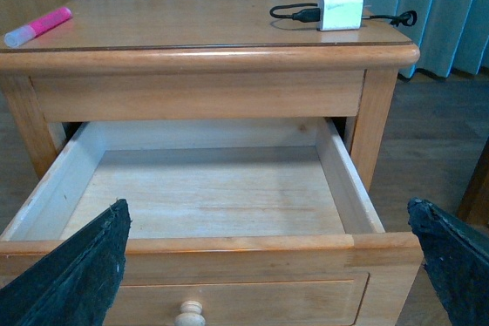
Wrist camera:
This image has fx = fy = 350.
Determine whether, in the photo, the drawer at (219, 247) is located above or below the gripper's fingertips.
below
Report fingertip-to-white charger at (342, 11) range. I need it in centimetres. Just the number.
36.1
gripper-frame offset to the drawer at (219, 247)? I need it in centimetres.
left 2.2; down 13.3; forward 10.3
